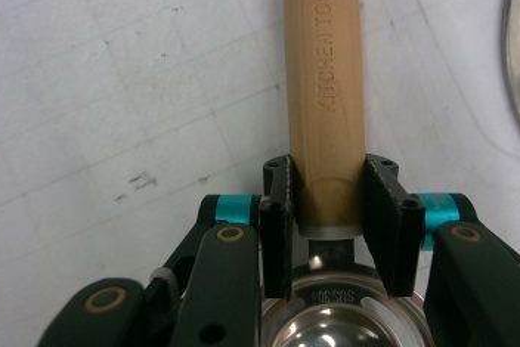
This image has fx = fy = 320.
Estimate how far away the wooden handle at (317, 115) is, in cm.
8.4
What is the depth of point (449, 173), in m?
0.109
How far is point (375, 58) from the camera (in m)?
0.108
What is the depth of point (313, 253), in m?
0.086
